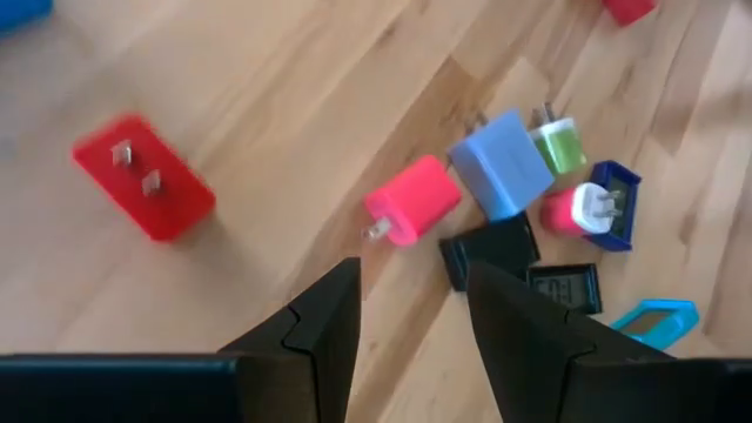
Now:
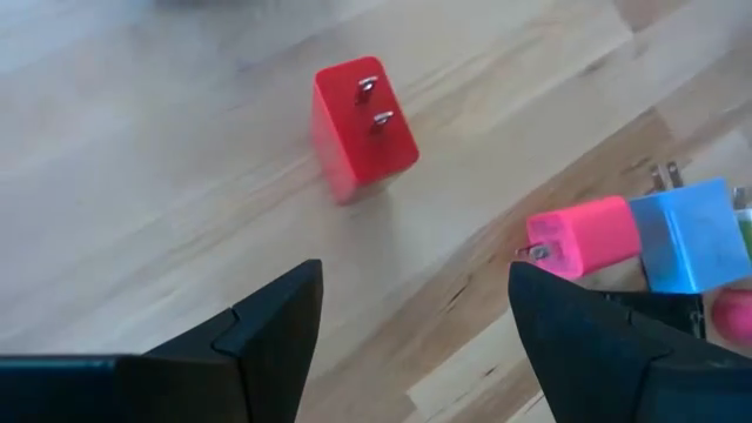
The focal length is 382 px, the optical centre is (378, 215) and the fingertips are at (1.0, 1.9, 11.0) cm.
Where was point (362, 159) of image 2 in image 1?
[155, 220]
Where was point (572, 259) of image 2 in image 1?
[405, 226]
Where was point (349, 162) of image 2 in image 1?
[143, 228]
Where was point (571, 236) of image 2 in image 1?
[396, 208]
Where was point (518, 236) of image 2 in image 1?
[362, 216]
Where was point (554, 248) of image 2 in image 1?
[390, 219]
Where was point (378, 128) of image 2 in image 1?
[158, 189]
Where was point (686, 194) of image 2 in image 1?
[489, 133]
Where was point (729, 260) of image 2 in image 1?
[534, 176]
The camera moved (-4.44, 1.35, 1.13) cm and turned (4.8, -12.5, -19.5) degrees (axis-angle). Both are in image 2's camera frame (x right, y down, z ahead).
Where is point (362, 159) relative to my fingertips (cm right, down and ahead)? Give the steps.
Same point in image 1: (155, 220)
Lens distortion: small
With the camera's turn undone = (155, 220) rotated by (-4.8, 12.5, 19.5) degrees = (259, 195)
Disparity in x = 259 - 362 = -103 px
Pixels from centre = 259 - 378 = -119 px
Depth = (focal length * move right - pixels from centre * move ahead) / disparity = (382 * (-4.44) - (-119) * 1.13) / (-103) = (-1696.08 - (-134.47)) / (-103) = -1561.61 / (-103) = 15.2 cm
Right of the camera = (x - centre x) * depth / focal length = (362 - 378) * 15.2 / 382 = -0.6 cm
Down from the camera = (y - centre y) * depth / focal length = (159 - 215) * 15.2 / 382 = -2.2 cm
Offset = (right, down, depth) - fingertips = (-0.6, -2.2, 15.2) - (1.0, 1.9, 11.0) = (-1.6, -4.1, 4.2) cm
Between the fingers? no
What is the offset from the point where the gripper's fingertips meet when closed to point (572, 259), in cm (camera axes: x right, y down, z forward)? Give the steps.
Same point in image 1: (405, 226)
Lens distortion: small
With the camera's turn undone = (405, 226) rotated by (-4.8, 12.5, 19.5) degrees = (479, 282)
Disparity in x = 479 - 572 = -93 px
Pixels from centre = 479 - 378 = 101 px
Depth = (focal length * move right - pixels from centre * move ahead) / disparity = (382 * (-4.44) - 101 * 1.13) / (-93) = (-1696.08 - 114.13) / (-93) = -1810.21 / (-93) = 19.5 cm
Right of the camera = (x - centre x) * depth / focal length = (572 - 378) * 19.5 / 382 = 9.9 cm
Down from the camera = (y - centre y) * depth / focal length = (259 - 215) * 19.5 / 382 = 2.2 cm
Offset = (right, down, depth) - fingertips = (9.9, 2.2, 19.5) - (1.0, 1.9, 11.0) = (8.9, 0.3, 8.5) cm
Between the fingers? no
